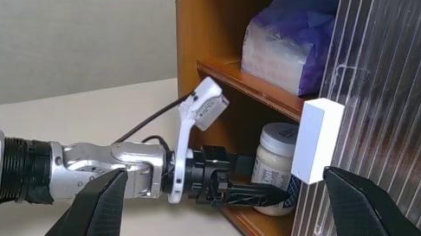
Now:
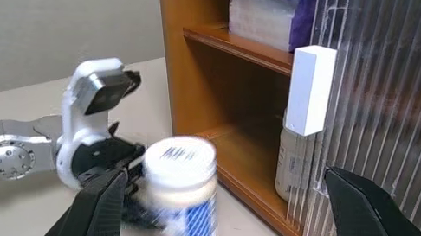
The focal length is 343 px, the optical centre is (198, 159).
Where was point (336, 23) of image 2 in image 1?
[345, 81]
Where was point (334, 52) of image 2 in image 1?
[342, 107]
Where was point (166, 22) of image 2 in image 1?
[181, 55]
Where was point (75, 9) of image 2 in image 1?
[93, 25]
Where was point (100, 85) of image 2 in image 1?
moved
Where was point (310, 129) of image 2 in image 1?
[314, 178]
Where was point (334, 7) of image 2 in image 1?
[344, 65]
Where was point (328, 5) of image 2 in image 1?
[338, 63]
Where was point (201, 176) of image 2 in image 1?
moved
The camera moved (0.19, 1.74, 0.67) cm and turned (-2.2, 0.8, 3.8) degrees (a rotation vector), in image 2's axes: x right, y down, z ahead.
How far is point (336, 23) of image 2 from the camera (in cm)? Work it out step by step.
In image 1: (345, 81)
Lens distortion: small
With the camera's turn undone = (345, 81) rotated by (2.2, -0.8, -3.8) degrees = (335, 58)
Parallax in y = 58 - 23 = 35 px
Pixels from centre = 58 - 159 = -101 px
Depth = (focal length · move down - pixels from centre · move ahead) / parallax = (343 · 1.74 - (-101) · 0.67) / 35 = (596.82 - (-67.67)) / 35 = 664.49 / 35 = 19.0 cm
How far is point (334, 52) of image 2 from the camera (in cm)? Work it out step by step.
In image 1: (342, 107)
Lens distortion: small
With the camera's turn undone = (342, 107) rotated by (2.2, -0.8, -3.8) degrees = (333, 84)
Parallax in y = 84 - 52 = 32 px
Pixels from centre = 84 - 159 = -75 px
Depth = (focal length · move down - pixels from centre · move ahead) / parallax = (343 · 1.74 - (-75) · 0.67) / 32 = (596.82 - (-50.25)) / 32 = 647.07 / 32 = 20.2 cm
